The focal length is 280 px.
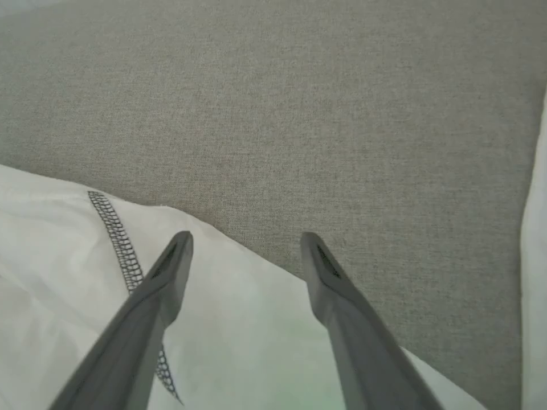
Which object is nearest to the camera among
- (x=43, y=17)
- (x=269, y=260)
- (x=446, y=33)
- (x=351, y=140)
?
(x=269, y=260)

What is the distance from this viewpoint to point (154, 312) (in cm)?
7.1

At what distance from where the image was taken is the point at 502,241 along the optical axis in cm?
15.2

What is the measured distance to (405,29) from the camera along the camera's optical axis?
22.5 cm

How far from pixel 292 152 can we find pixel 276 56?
0.094 metres

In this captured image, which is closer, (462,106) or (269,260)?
(269,260)

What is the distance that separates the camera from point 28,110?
0.227 m

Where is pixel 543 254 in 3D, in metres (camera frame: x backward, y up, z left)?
(-0.148, -0.025, -0.136)

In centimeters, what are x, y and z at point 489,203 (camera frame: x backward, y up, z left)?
(-16.0, 0.1, -11.7)

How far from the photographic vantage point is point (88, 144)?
199mm

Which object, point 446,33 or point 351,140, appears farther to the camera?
point 446,33

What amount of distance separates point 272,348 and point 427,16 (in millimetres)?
272

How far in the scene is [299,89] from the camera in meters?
0.203

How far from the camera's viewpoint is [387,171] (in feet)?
0.563

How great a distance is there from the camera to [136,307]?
0.071m

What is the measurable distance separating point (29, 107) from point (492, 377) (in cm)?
37.1

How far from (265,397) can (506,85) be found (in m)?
0.240

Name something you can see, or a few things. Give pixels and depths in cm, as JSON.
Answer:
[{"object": "garment", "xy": [9, 257], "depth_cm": 13.9}]
